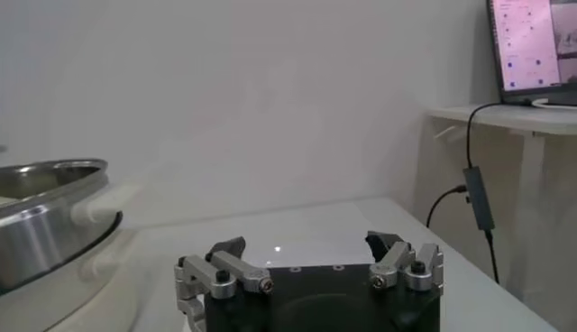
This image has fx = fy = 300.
Estimate how far from the lens the spot at pixel (489, 178) is.
about 0.725 meters
How far off is the spot at pixel (432, 156) from whoever took this picture?
about 0.817 meters
distance camera the spot at pixel (191, 155)
about 0.714 meters
